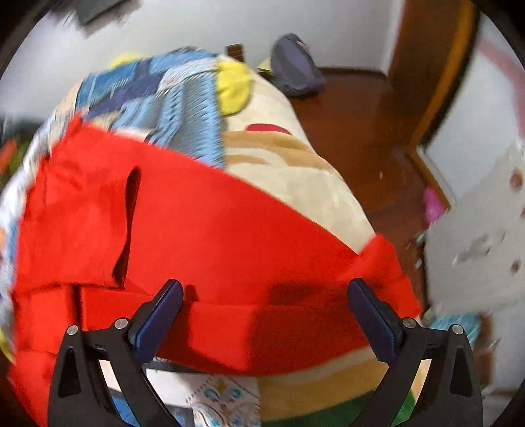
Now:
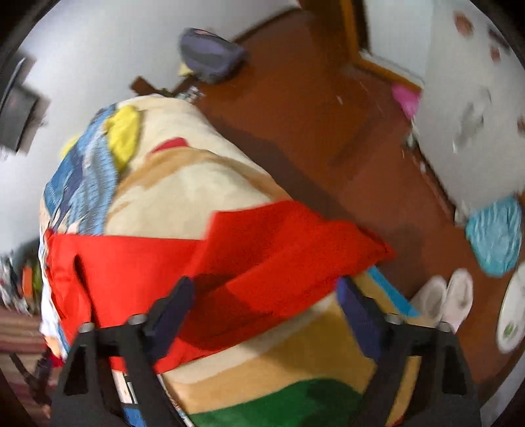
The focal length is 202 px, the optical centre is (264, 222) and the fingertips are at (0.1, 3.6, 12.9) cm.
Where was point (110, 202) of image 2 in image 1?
[222, 143]
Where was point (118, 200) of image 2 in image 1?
[241, 149]
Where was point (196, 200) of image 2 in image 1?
[341, 209]
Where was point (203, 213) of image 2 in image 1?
[347, 225]
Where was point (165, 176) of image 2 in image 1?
[309, 166]
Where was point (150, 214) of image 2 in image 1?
[299, 194]
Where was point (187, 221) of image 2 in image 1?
[335, 223]
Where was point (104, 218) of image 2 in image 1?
[217, 154]
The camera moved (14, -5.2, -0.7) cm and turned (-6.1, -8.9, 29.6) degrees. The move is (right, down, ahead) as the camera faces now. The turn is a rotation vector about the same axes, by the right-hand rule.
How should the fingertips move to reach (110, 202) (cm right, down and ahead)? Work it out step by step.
Same point in image 1: (222, 143)
Lens distortion: too large to triangulate
Depth by eye: about 20.1 cm
Right of the camera: about -19.6 cm
Down from the camera: about -2.4 cm
Offset = (right, down, depth) - fingertips = (-19.6, -2.4, 20.1) - (0.1, 3.6, 12.9) = (-19.7, -6.0, 7.2) cm
Between the fingers? no
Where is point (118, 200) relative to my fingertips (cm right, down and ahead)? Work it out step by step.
Same point in image 1: (241, 149)
Lens distortion: too large to triangulate
Depth by eye: about 19.2 cm
Right of the camera: about -17.3 cm
Down from the camera: about -2.5 cm
Offset = (right, down, depth) - fingertips = (-17.3, -2.5, 19.2) - (0.1, 3.6, 12.9) = (-17.4, -6.1, 6.3) cm
Between the fingers? no
